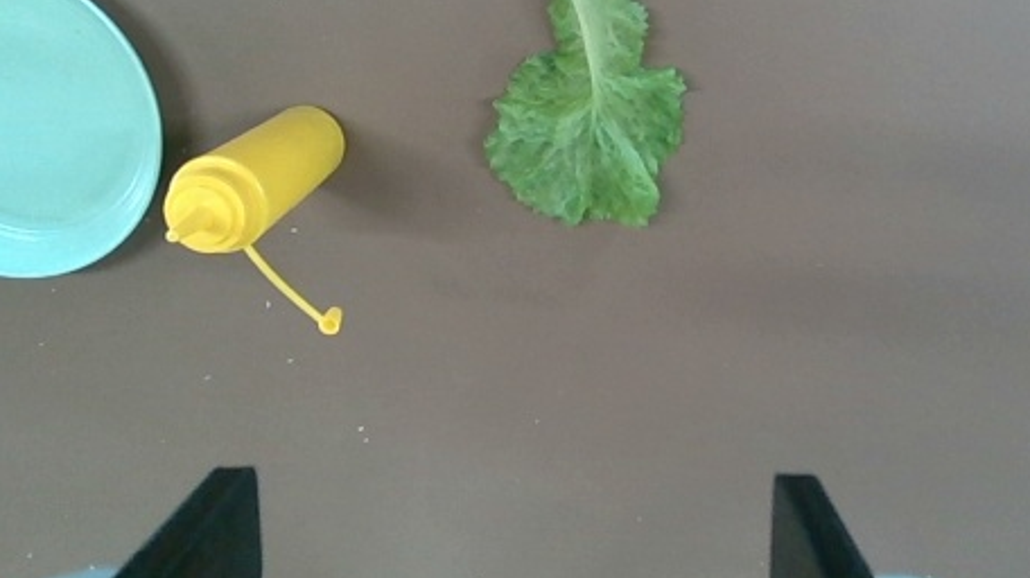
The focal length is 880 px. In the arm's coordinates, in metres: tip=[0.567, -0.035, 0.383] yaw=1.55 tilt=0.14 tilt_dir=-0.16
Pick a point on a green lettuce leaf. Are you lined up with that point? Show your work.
Green lettuce leaf: pixel (588, 120)
Going straight down, the gripper lands at: (568, 123)
Error right in the picture ≈ 0.012 m
Error up in the picture ≈ 0.001 m
Picture right, in the arm's axes = (cos(yaw), sin(yaw)) = (cos(1.55), sin(1.55)) = (0.021, 1.000)
Picture up, in the arm's axes = (-sin(yaw), cos(yaw)) = (-1.000, 0.021)
Move = error right × picture right + error up × picture up = 0.012 × (0.021, 1.000) + 0.001 × (-1.000, 0.021) = (-0.001, 0.012) m
Goal = tip + move = (0.567, -0.035) + (-0.001, 0.012) = (0.566, -0.023) m
Distance to move = √((-0.001)² + 0.012²) = 0.012 m
Lined up (within 0.02 m)? 0.012 < 0.02, so yes
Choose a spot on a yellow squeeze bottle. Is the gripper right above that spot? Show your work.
Yellow squeeze bottle: pixel (231, 193)
Going straight down, the gripper lands at: (568, 123)
Error right in the picture ≈ -0.151 m
Error up in the picture ≈ -0.007 m
Picture right, in the arm's axes = (cos(yaw), sin(yaw)) = (cos(1.55), sin(1.55)) = (0.021, 1.000)
Picture up, in the arm's axes = (-sin(yaw), cos(yaw)) = (-1.000, 0.021)
Move = error right × picture right + error up × picture up = -0.151 × (0.021, 1.000) + (-0.007) × (-1.000, 0.021) = (0.004, -0.151) m
Goal = tip + move = (0.567, -0.035) + (0.004, -0.151) = (0.571, -0.186) m
Distance to move = √(0.004² + (-0.151)²) = 0.151 m
Lined up (within 0.02 m)? 0.151 ≥ 0.02, so no
